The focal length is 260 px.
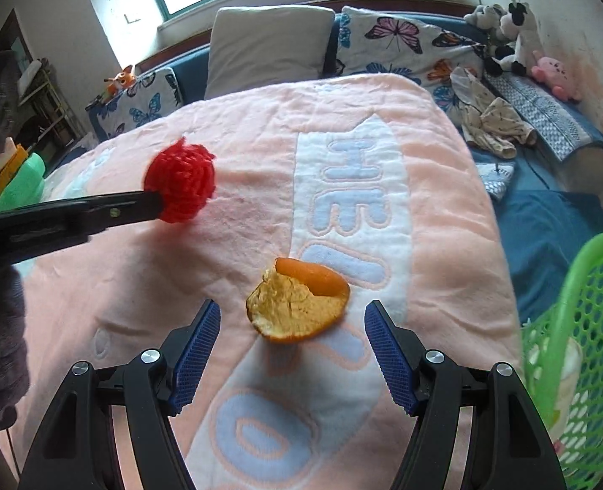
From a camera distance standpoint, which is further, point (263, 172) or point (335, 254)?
point (263, 172)

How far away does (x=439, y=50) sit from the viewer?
65.6 centimetres

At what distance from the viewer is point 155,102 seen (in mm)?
969

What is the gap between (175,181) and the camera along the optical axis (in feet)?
0.480

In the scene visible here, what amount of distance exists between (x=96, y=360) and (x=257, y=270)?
154mm

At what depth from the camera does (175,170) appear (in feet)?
0.475

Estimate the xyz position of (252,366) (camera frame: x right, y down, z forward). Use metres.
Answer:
(-0.026, 0.066, 0.130)

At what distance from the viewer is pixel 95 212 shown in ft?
0.313

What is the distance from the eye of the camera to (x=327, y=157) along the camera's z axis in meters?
0.221

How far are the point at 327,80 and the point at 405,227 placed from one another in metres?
0.307

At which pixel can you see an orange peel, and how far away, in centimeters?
[297,303], 13.1 centimeters

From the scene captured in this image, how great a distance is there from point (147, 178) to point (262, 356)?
13.5cm

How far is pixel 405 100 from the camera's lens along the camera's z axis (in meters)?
0.257

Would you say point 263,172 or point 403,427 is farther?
point 263,172

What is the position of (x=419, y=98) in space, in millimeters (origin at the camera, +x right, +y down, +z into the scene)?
(147, -178, 258)

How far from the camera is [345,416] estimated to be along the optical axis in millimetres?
105

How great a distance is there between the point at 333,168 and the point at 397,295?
12.2cm

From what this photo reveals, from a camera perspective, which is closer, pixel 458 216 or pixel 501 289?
pixel 501 289

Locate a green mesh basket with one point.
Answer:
[586,345]
